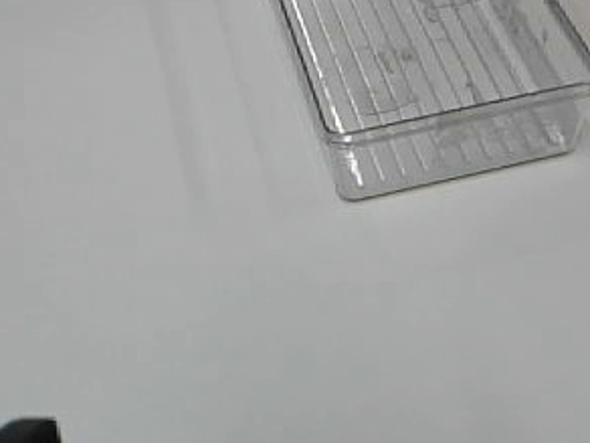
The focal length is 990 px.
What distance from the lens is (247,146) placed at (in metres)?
0.503

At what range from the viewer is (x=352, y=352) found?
16.47 inches

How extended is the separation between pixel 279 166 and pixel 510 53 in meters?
0.145

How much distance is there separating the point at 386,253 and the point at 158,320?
105 millimetres

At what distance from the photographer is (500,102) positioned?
0.441 m

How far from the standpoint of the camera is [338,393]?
1.332 feet

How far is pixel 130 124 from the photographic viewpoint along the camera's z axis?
51.8cm

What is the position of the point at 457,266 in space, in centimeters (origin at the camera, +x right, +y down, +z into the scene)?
(7.3, 2.0, 44.3)

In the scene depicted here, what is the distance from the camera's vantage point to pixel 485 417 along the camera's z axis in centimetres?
39.3

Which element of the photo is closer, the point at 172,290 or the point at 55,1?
the point at 172,290

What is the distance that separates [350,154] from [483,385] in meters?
0.120

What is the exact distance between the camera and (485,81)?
52.0 cm

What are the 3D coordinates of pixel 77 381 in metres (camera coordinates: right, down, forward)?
(-0.089, 0.066, 0.421)

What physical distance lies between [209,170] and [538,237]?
0.163m

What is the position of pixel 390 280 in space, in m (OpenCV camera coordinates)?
(0.043, 0.026, 0.441)

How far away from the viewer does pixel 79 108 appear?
1.734ft

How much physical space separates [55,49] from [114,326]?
193 mm

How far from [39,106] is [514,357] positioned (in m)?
0.280

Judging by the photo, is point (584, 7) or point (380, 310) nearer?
point (380, 310)

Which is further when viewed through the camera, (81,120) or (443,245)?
(81,120)

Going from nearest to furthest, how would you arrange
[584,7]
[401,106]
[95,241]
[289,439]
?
[289,439] < [95,241] < [401,106] < [584,7]

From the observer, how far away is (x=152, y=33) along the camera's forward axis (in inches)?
22.24

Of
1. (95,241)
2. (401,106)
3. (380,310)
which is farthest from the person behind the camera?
(401,106)
